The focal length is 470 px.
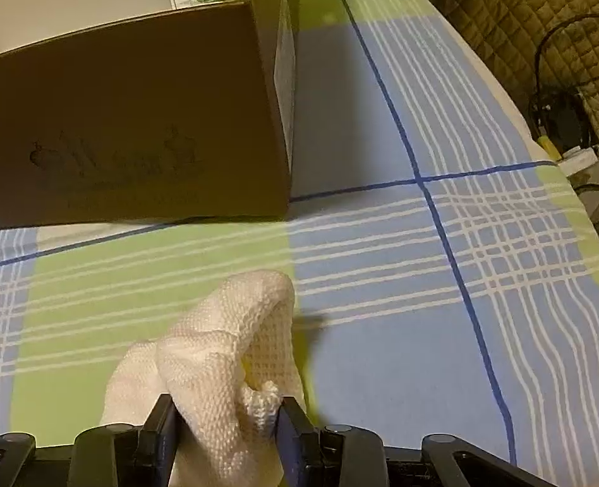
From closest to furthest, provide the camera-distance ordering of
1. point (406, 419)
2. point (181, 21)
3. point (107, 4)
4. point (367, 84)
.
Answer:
1. point (181, 21)
2. point (406, 419)
3. point (367, 84)
4. point (107, 4)

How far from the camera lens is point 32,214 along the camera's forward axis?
0.242 metres

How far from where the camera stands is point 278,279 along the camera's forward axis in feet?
0.490

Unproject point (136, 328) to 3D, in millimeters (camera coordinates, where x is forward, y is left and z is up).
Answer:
(211, 76, -39)

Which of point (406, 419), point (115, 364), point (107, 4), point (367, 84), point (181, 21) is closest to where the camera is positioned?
point (181, 21)

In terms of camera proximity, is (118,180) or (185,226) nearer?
(118,180)

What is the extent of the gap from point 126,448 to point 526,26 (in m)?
0.709

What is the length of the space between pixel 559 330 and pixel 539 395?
34 mm

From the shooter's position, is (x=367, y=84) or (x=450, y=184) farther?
(x=367, y=84)

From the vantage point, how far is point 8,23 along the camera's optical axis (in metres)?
0.371

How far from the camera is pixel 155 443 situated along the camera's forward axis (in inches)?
3.65

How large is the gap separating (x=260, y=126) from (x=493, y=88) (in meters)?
0.190

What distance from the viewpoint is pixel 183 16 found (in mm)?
146

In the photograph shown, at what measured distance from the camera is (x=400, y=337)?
0.198 m

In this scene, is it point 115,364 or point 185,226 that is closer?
point 115,364

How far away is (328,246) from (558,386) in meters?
0.126

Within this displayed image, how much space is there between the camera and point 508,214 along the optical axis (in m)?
0.231

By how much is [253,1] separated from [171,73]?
1.63 inches

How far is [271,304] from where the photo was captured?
0.467ft

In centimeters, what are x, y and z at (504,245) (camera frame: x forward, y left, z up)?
(22.0, -10.2, 0.1)

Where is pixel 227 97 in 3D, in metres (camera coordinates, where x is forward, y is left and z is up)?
(0.177, 0.027, 0.057)

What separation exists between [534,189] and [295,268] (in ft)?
0.464

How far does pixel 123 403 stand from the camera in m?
0.129
